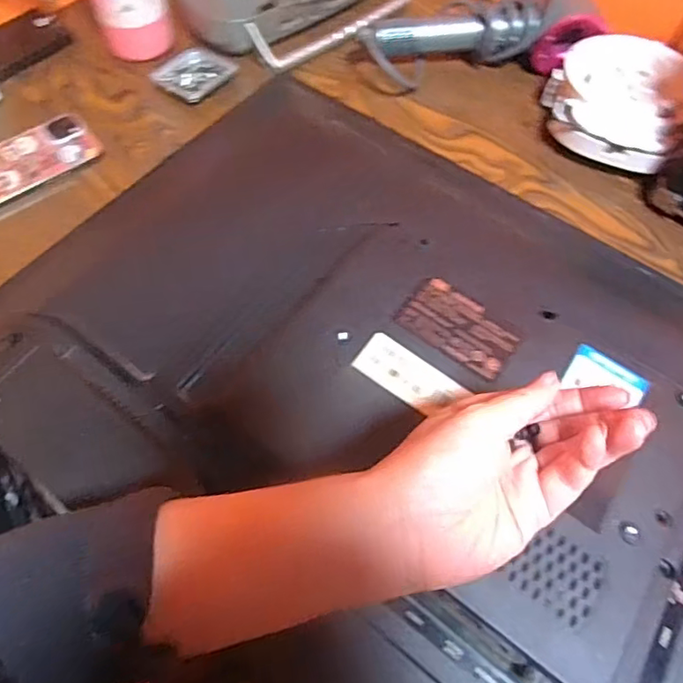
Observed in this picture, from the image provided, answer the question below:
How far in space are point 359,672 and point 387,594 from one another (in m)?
0.121

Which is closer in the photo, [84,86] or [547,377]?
[547,377]

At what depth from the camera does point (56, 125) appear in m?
0.515

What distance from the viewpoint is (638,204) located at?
1.717ft

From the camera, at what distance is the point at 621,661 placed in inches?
11.99

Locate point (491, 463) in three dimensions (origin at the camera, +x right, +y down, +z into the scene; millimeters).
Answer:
(63, 50, 237)

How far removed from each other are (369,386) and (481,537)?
0.139 meters

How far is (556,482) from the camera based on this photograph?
0.785 ft

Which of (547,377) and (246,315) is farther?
(246,315)

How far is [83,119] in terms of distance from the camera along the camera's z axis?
0.525 m

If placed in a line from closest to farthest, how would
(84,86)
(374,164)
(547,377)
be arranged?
(547,377) < (374,164) < (84,86)

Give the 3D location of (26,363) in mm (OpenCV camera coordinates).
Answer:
(-204, 13, 356)

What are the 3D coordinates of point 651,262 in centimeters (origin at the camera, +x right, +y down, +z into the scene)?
(27.7, -7.3, 49.3)

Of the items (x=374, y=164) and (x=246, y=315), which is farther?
(x=374, y=164)

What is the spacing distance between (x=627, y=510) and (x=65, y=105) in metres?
0.592

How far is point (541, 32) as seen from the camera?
21.99 inches

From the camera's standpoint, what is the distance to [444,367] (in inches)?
14.27

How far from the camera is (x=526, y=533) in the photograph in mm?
240

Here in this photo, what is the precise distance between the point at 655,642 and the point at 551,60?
0.532 metres

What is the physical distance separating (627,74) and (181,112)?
0.445m

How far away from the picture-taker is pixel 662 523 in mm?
327

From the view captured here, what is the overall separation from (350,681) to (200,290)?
27.6 cm

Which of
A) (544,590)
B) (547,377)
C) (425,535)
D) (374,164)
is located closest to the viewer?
(425,535)
